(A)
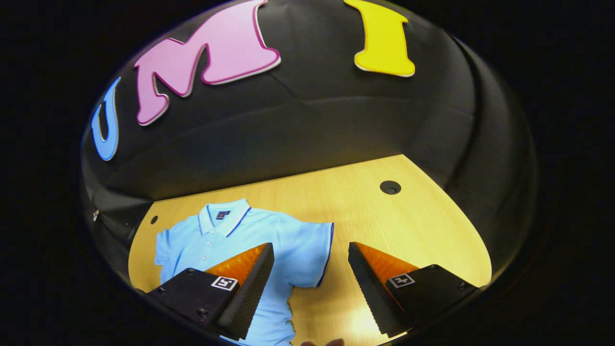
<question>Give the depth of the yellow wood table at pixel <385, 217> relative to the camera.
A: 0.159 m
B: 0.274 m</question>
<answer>B</answer>
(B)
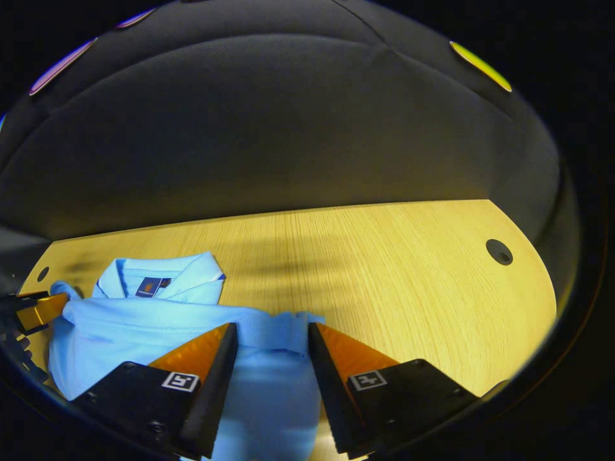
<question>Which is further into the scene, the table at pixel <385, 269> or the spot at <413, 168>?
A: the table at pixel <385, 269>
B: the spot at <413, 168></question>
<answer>B</answer>
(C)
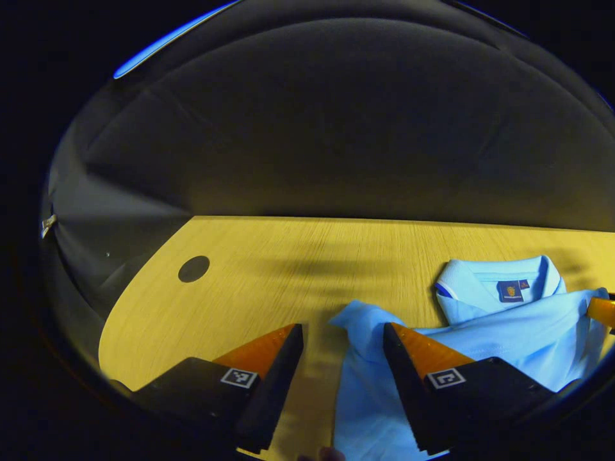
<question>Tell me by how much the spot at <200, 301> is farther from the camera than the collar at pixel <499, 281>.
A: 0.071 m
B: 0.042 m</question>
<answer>A</answer>
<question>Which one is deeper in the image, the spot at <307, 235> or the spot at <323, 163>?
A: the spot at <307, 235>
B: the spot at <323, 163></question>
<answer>A</answer>
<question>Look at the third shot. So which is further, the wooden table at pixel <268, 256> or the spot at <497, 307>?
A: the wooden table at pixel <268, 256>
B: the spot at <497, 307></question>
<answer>A</answer>
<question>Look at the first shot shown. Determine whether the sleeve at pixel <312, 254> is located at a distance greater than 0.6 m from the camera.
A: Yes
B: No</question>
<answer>B</answer>
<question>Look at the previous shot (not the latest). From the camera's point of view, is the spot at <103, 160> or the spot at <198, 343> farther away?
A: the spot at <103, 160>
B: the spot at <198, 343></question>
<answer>A</answer>
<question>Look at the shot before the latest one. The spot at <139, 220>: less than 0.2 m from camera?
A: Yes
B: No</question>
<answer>B</answer>
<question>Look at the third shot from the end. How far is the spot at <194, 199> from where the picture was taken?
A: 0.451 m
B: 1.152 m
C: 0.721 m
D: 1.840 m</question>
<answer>A</answer>
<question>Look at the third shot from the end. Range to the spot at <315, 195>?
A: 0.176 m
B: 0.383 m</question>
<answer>B</answer>
